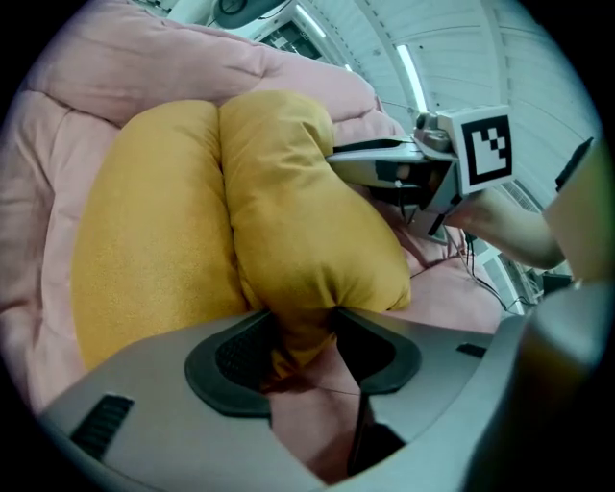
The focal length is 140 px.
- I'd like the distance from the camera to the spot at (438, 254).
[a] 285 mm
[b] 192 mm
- [b] 192 mm
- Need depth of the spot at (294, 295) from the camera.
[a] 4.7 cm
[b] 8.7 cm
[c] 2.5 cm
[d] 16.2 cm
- [b] 8.7 cm
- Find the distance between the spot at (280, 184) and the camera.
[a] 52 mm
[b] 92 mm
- [b] 92 mm
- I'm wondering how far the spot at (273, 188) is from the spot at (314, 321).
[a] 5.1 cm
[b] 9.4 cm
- [b] 9.4 cm
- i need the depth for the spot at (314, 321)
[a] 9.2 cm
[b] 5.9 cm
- [a] 9.2 cm
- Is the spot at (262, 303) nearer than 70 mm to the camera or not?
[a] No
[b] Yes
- [a] No
